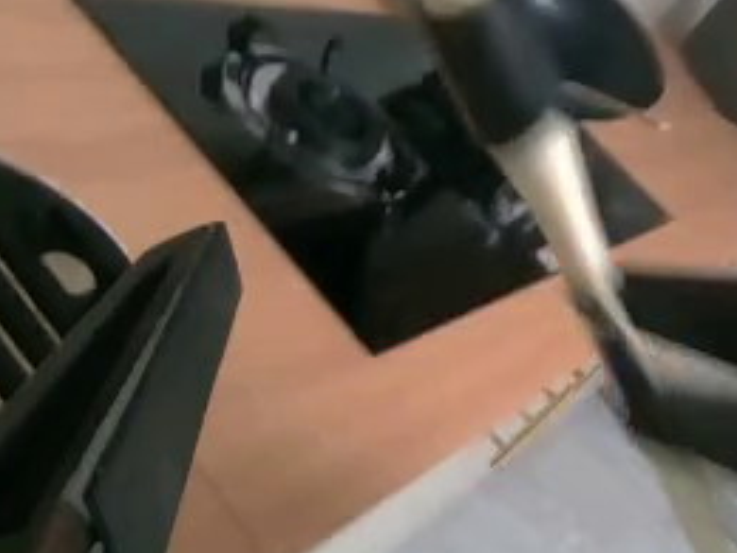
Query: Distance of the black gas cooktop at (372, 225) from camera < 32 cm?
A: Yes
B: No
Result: B
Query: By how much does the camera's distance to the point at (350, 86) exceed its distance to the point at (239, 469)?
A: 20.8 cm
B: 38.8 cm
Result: B
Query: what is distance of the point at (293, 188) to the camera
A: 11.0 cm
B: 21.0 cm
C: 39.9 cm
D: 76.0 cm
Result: D
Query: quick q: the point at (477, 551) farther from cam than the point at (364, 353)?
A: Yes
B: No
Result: A
